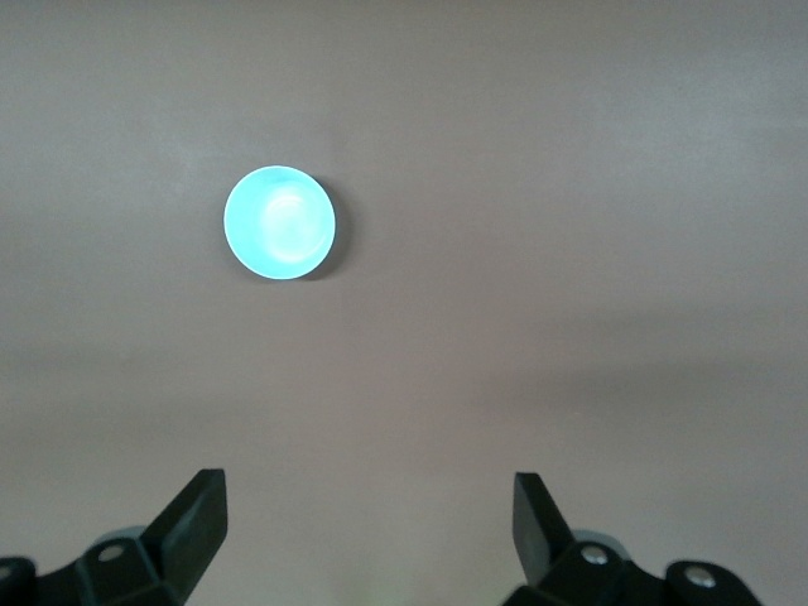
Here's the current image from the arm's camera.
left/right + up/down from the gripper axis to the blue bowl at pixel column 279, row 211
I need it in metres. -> left by 0.130 m and up by 0.120 m
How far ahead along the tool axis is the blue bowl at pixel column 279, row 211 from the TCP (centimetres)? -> approx. 40.9 cm
